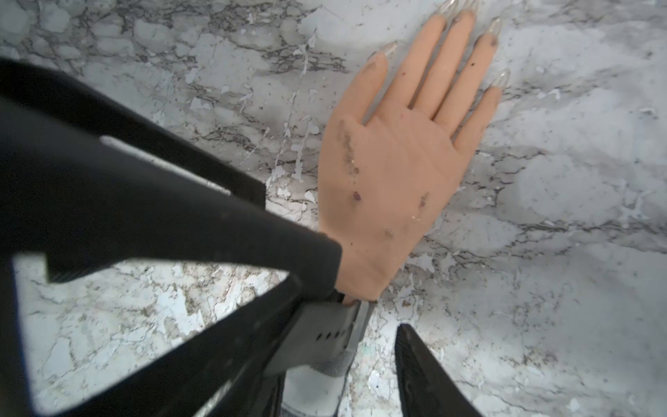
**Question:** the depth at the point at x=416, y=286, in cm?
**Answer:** 16.2 cm.

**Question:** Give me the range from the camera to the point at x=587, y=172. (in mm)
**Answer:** 162 mm.

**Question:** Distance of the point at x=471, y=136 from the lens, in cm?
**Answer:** 15.6 cm.

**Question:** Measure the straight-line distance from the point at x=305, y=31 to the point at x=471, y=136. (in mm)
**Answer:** 147 mm.

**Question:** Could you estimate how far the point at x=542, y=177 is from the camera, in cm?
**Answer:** 16.3 cm.

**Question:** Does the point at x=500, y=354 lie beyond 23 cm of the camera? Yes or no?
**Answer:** No.

